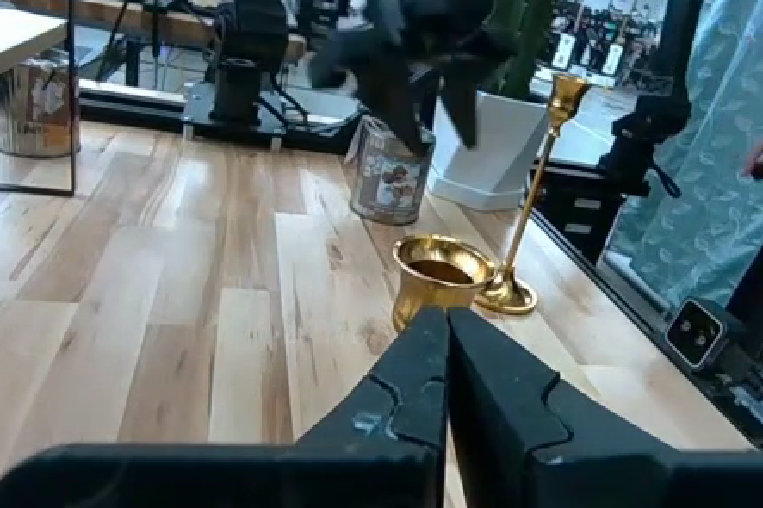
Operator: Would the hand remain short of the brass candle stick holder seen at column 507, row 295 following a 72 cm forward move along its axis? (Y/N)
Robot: N
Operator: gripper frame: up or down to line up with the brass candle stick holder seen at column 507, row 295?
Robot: down
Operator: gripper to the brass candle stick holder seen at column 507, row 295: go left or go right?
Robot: right
